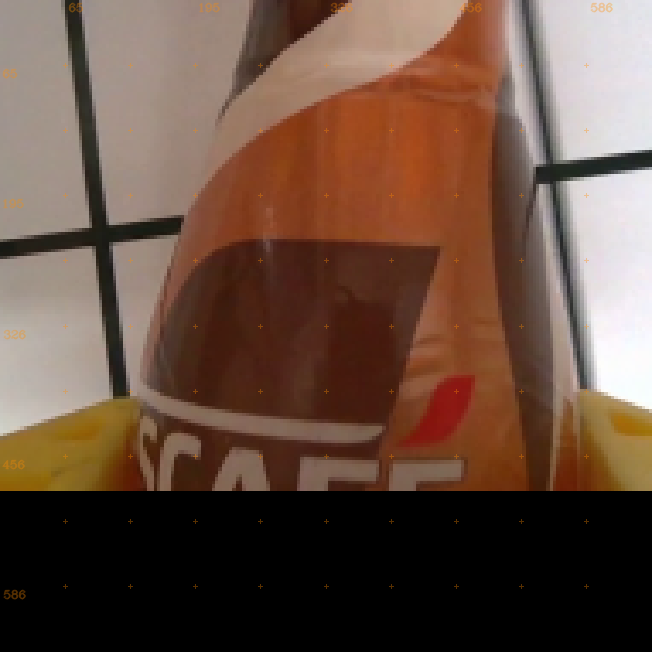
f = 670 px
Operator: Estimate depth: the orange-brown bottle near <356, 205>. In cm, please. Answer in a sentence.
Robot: The camera sees the orange-brown bottle near <356, 205> at a depth of 6.9 centimeters.
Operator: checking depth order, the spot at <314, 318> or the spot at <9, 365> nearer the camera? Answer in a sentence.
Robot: In the comparison between the spot at <314, 318> and the spot at <9, 365>, the closer to the camera is the spot at <314, 318>.
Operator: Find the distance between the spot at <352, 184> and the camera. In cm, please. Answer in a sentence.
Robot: From the lens, the spot at <352, 184> is about 6.9 centimeters away.
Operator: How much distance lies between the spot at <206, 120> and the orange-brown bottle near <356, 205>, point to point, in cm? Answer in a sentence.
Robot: The distance of the spot at <206, 120> from the orange-brown bottle near <356, 205> is about 8.5 centimeters.
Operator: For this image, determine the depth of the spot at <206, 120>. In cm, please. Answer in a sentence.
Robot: The distance between the lens and the spot at <206, 120> is 14.5 centimeters.
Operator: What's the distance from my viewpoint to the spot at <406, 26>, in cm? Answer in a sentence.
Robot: From where the picture was taken, the spot at <406, 26> is about 7.5 centimeters away.
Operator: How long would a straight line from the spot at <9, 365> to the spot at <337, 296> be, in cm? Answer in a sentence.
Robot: Measured point to point, the spot at <9, 365> and the spot at <337, 296> are 11.1 centimeters apart.
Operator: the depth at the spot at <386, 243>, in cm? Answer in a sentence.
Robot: The spot at <386, 243> is at a depth of 6.8 centimeters.
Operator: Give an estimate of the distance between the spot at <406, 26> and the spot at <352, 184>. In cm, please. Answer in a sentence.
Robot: The vector from the spot at <406, 26> to the spot at <352, 184> has a length of 2.1 centimeters.
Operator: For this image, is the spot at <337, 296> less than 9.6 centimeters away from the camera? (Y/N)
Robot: Y
